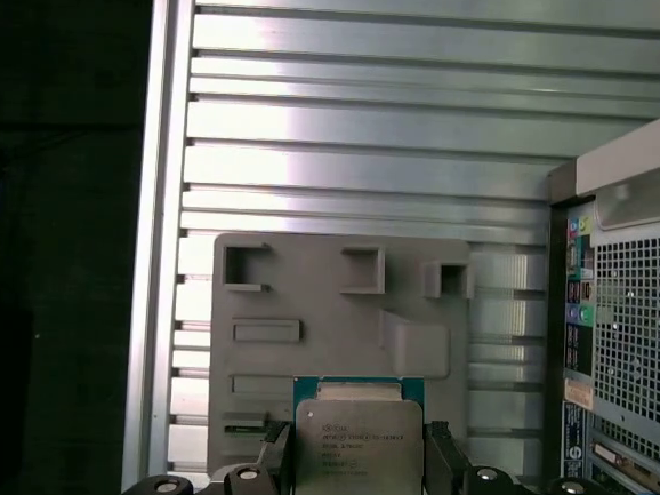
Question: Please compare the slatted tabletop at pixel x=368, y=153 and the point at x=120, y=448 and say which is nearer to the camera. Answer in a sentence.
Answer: Between the slatted tabletop at pixel x=368, y=153 and the point at x=120, y=448, the lens is nearest to the slatted tabletop at pixel x=368, y=153.

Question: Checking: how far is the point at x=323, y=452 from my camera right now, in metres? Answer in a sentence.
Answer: The distance between the lens and the point at x=323, y=452 is 0.149 metres.

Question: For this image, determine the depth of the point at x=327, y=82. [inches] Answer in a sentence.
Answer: The point at x=327, y=82 has a depth from the camera of 15.8 inches.

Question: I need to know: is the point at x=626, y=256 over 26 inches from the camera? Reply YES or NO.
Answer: NO

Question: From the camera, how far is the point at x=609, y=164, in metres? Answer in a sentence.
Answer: Relative to the camera, the point at x=609, y=164 sits at a depth of 0.299 metres.

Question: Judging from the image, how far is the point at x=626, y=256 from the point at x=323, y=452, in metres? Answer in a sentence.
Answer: The segment joining the point at x=626, y=256 and the point at x=323, y=452 has a length of 0.260 metres.

